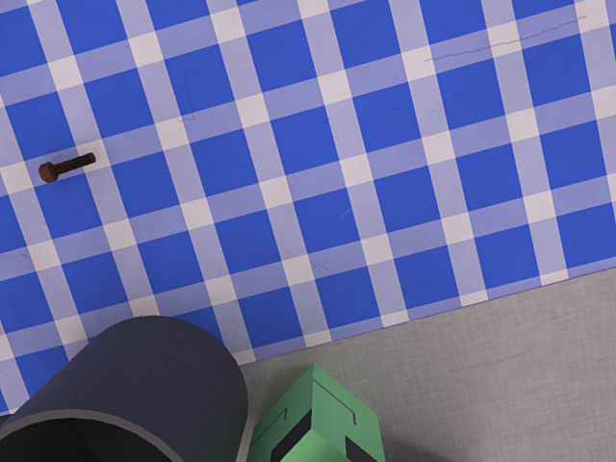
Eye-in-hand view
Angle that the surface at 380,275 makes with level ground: 0°
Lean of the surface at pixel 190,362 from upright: 0°
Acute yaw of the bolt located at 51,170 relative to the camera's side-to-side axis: 18°
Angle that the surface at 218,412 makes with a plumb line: 0°
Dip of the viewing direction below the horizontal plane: 80°
